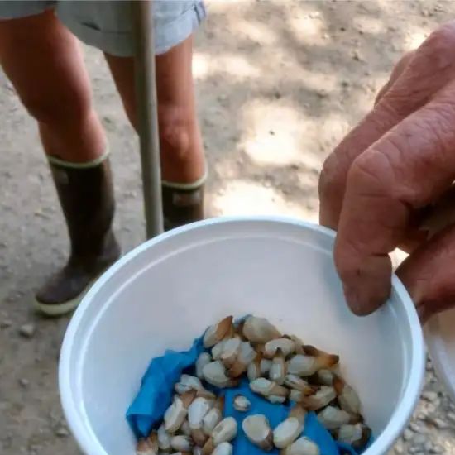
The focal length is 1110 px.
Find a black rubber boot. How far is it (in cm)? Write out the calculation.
Location: (83, 233)
Endpoints: (68, 313), (96, 162)
Apparent size = √((96 - 68)² + (313 - 162)²) = 154 px
Actual size ≈ 34.6 cm
Distance = focal length · actual size / apparent size = 1110 · 34.6 / 154 = 249.4 cm
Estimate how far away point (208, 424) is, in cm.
172.2
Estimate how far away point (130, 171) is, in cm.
293.3
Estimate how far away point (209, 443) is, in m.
1.704
